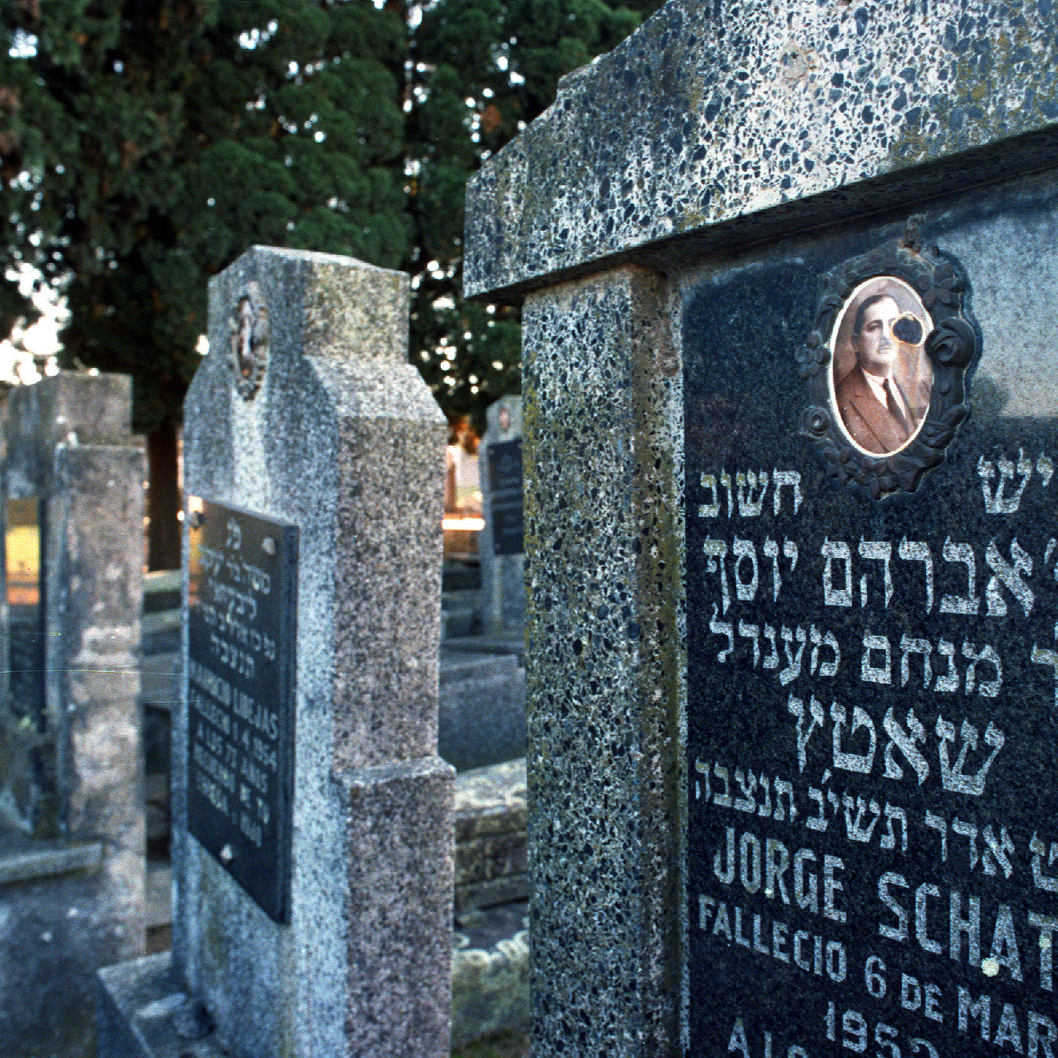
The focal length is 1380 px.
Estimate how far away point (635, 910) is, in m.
1.14
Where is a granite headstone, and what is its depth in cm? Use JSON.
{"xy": [503, 523], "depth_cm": 437.2}
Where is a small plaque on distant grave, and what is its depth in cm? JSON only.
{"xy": [242, 697], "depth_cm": 180.7}
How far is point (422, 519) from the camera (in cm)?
163.9
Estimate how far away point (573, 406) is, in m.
1.18
